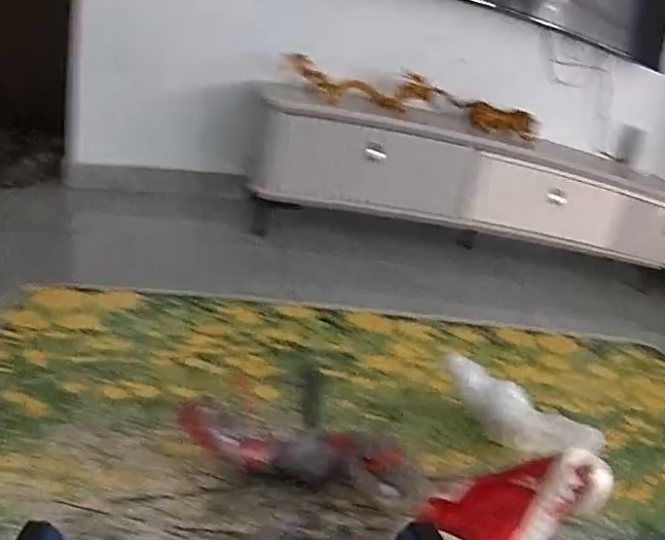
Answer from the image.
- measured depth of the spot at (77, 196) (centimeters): 181.9
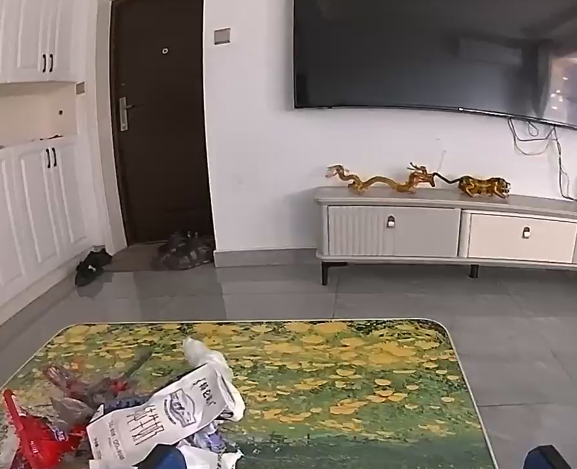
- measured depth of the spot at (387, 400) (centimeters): 34.6
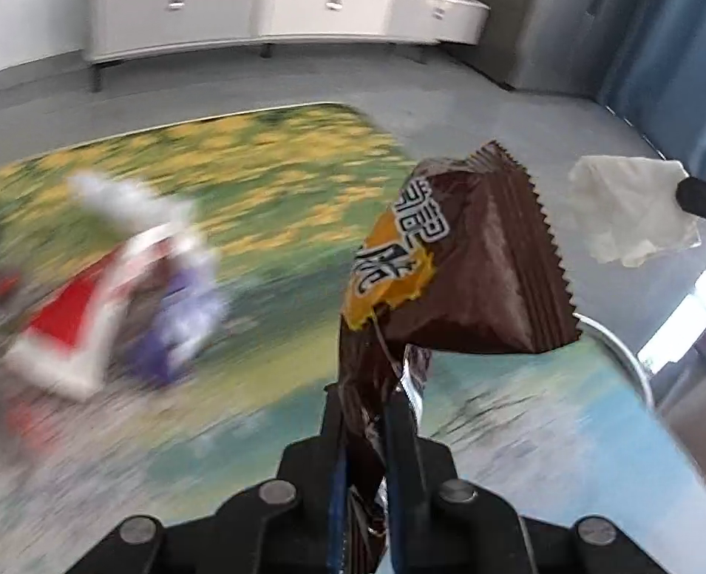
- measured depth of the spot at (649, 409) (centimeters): 27.1
